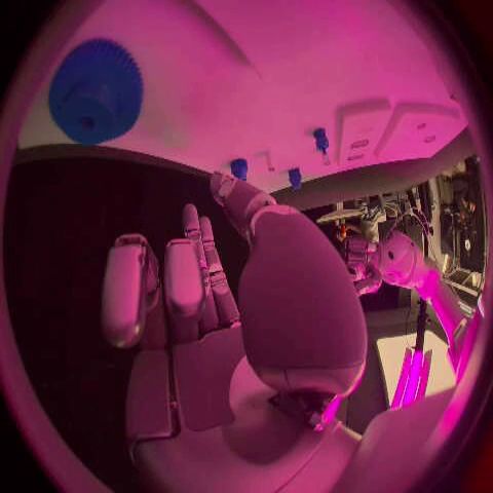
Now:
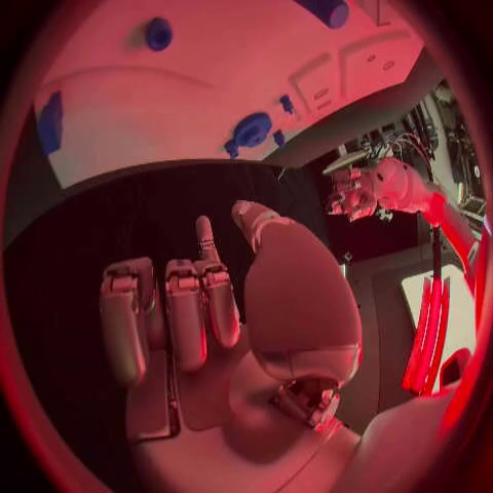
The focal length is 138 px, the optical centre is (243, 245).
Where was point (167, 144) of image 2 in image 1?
[156, 132]
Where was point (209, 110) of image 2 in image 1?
[224, 103]
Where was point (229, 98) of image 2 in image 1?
[258, 97]
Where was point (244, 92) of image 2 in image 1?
[280, 100]
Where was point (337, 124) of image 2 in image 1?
[354, 181]
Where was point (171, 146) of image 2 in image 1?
[160, 137]
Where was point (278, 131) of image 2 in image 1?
[296, 169]
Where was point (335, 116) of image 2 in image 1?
[356, 172]
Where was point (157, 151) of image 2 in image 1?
[141, 138]
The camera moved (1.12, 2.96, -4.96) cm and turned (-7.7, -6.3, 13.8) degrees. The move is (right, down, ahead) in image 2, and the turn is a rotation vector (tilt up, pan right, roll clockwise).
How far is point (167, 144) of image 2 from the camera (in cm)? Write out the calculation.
Match in image 1: (156, 132)
Lens distortion: too large to triangulate
Estimated depth ≈ 13.4 cm
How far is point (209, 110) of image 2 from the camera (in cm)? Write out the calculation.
Match in image 1: (224, 103)
Lens distortion: too large to triangulate
Estimated depth ≈ 11.8 cm
